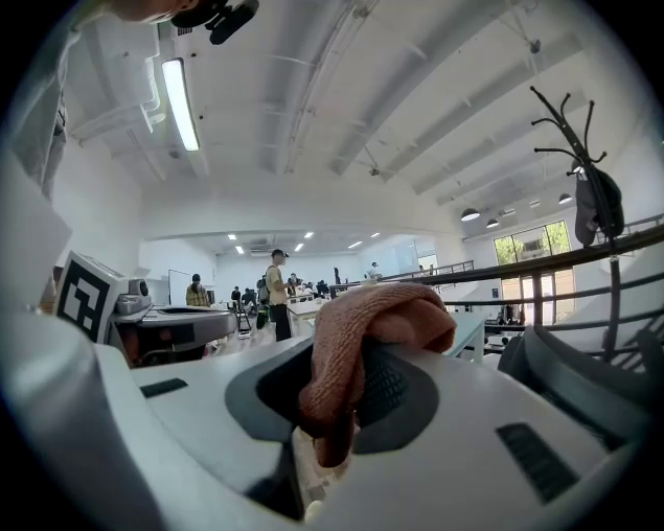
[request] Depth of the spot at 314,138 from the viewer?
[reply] 2420 mm
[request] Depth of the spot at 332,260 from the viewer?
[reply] 5932 mm
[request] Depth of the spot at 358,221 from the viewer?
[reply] 3704 mm
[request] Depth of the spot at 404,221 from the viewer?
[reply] 4335 mm
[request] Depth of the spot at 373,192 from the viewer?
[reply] 3988 mm
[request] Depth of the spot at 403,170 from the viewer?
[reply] 3648 mm
